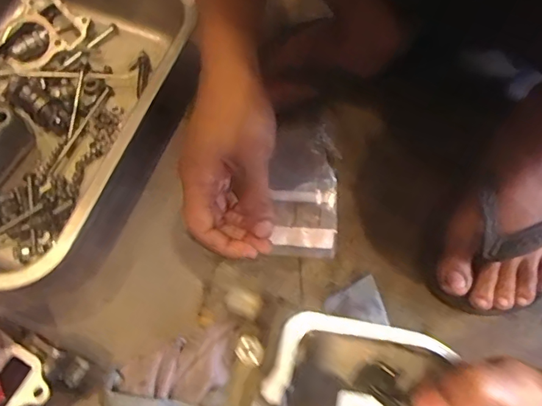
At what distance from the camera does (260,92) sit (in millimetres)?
309

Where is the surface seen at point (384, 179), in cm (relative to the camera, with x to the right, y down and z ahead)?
(11.1, -2.3, 46.9)

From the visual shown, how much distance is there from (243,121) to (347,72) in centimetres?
19.8

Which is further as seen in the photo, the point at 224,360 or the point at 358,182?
the point at 358,182

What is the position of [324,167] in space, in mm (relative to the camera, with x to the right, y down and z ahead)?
(47, -32, 421)

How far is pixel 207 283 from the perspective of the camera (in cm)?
42.6

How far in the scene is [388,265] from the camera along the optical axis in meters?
0.439

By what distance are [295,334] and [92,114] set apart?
362 millimetres

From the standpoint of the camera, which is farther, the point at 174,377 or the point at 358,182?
the point at 358,182

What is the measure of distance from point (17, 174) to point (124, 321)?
18.6 cm

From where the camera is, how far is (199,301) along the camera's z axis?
43.3 cm

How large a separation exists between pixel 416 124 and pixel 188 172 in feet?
0.897

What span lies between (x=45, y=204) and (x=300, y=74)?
274 mm

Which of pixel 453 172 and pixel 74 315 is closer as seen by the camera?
pixel 74 315

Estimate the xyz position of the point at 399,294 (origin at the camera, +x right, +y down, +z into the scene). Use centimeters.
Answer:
(11.5, 8.3, 42.9)

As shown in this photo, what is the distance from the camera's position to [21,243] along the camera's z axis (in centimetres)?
42.3

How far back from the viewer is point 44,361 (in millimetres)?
316

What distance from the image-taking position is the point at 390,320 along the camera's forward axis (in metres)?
0.418

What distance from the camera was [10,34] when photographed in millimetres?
523

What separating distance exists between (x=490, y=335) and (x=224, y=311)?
233mm

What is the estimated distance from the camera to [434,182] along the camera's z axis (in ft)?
1.549
